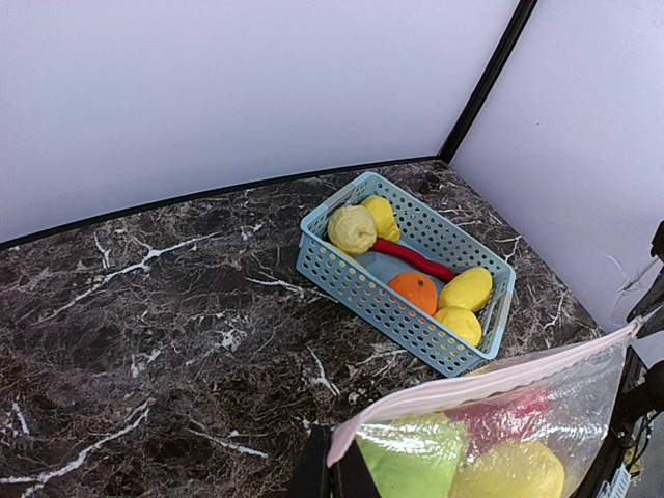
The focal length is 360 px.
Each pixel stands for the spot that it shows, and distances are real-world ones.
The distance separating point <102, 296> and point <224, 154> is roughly 29 cm.
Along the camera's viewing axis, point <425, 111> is 77 cm out.
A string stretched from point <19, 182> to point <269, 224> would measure 38 cm.
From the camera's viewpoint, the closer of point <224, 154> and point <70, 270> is point <70, 270>.
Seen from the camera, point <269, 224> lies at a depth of 55 cm.
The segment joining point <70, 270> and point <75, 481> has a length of 26 cm.
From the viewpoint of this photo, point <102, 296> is 38 cm away.
